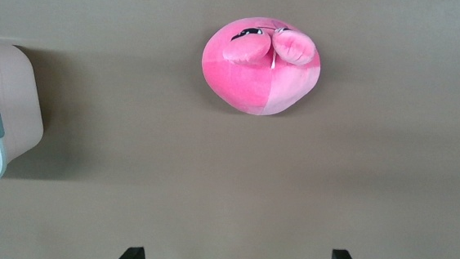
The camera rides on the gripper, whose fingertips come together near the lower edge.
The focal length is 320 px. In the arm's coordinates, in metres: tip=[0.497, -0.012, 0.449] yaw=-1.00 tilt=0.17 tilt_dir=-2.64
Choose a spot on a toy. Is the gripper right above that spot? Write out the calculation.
Toy: at (261, 68)
Where the gripper would land: (258, 105)
Gap right in the image ≈ 0.009 m
Gap up in the image ≈ 0.079 m
Image right, in the arm's axes = (cos(yaw), sin(yaw)) = (cos(-1.00), sin(-1.00)) = (0.540, -0.841)
Image up, in the arm's axes = (-sin(yaw), cos(yaw)) = (0.841, 0.540)
Move = gap right × image right + gap up × image up = 0.009 × (0.540, -0.841) + 0.079 × (0.841, 0.540) = (0.071, 0.035) m
Target = tip + move = (0.497, -0.012) + (0.071, 0.035) = (0.568, 0.023) m
Length of the move = √(0.071² + 0.035²) = 0.079 m
Lined up (within 0.02 m)? 0.079 ≥ 0.02, so no
